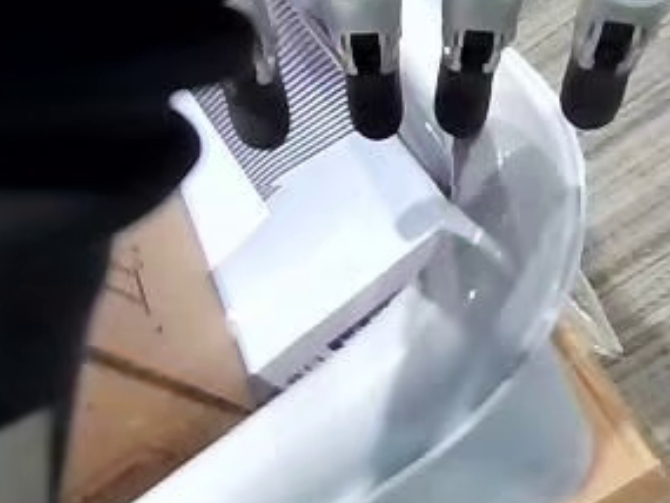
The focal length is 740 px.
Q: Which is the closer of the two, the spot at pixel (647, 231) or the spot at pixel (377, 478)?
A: The spot at pixel (377, 478).
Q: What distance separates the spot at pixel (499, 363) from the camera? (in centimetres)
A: 13.5 cm.
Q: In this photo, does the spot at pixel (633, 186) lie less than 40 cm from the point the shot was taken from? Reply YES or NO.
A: NO.
